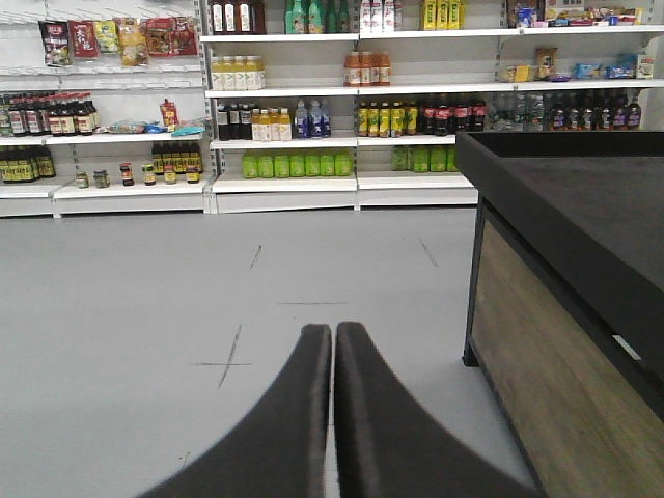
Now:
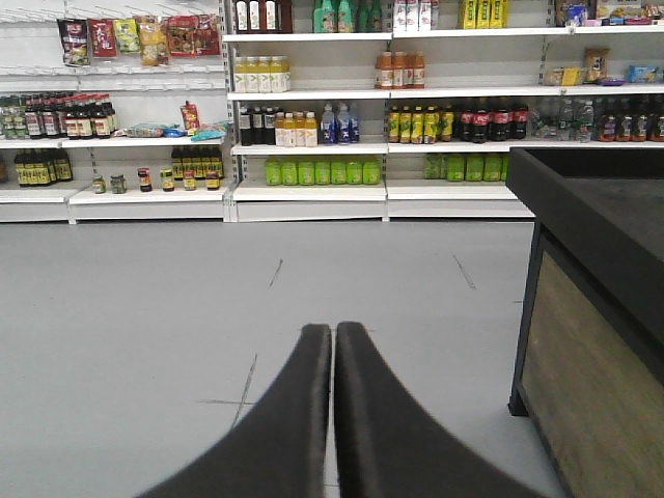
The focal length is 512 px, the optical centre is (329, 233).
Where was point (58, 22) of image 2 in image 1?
[40, 24]
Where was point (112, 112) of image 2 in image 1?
[94, 110]
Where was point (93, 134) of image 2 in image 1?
[76, 131]
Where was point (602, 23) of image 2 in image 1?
[549, 24]
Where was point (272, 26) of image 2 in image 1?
[246, 27]
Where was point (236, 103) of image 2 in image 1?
[213, 100]
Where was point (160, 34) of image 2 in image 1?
[139, 35]
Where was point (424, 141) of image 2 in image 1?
[391, 135]
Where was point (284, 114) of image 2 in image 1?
[260, 110]
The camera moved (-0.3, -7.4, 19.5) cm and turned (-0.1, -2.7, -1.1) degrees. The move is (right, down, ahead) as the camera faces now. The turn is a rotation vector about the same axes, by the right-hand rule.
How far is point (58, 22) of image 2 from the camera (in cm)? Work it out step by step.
In image 1: (40, 24)
Lens distortion: small
Without the rotation = (40, 24) rotated by (0.1, 2.7, 1.1) degrees = (75, 23)
Shift in x = 75 - 58 = 17 px
Pixels from centre = 75 - 329 = -254 px
Depth = (focal length * move right - pixels from centre * move ahead) / shift = (512 * (-0.3) - (-254) * 19.5) / 17 = (-153.6 - (-4953)) / 17 = 4799.4 / 17 = 282.3 cm
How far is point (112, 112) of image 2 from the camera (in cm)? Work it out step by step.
In image 1: (94, 110)
Lens distortion: small
Without the rotation = (94, 110) rotated by (0.1, 2.7, 1.1) degrees = (125, 107)
Shift in x = 125 - 112 = 13 px
Pixels from centre = 125 - 329 = -204 px
Depth = (focal length * move right - pixels from centre * move ahead) / shift = (512 * (-0.3) - (-204) * 19.5) / 13 = (-153.6 - (-3978)) / 13 = 3824.4 / 13 = 294.2 cm
